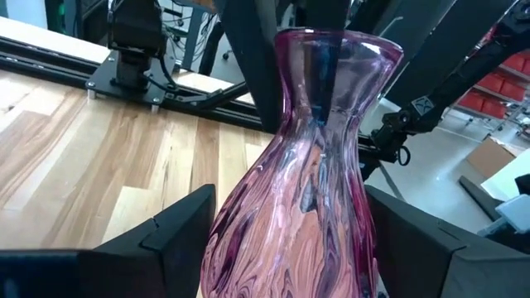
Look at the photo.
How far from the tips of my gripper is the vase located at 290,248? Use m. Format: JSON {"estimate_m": 0.031}
